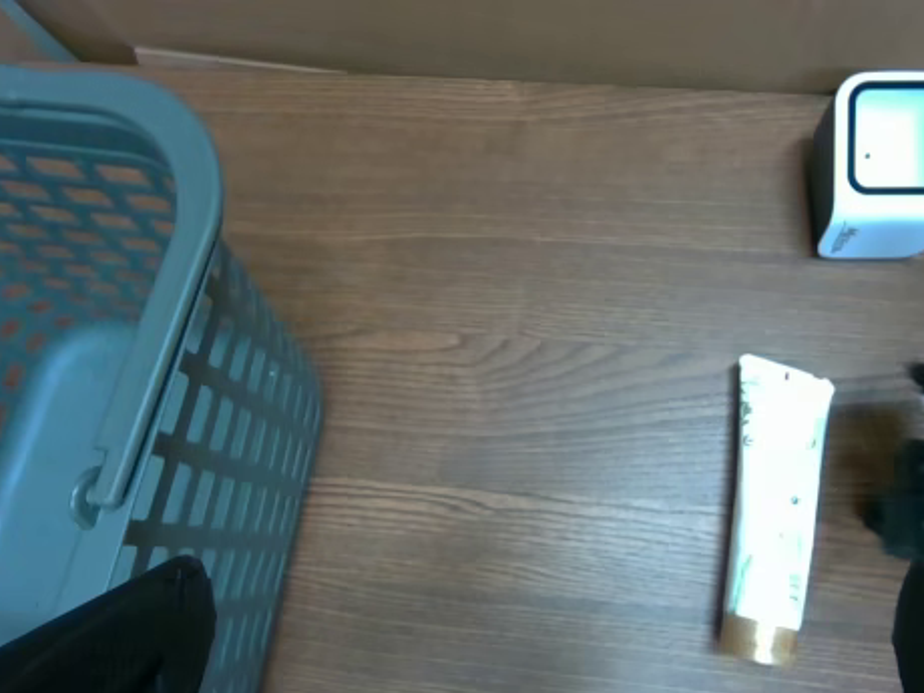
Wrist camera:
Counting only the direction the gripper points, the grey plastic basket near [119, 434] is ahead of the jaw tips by 126 millimetres.
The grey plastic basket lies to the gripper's left.
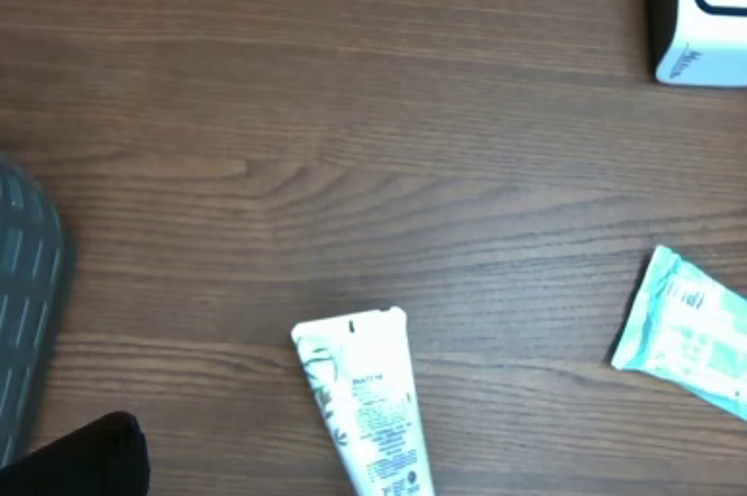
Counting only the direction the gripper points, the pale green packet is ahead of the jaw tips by 280 millimetres.
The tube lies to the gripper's left.
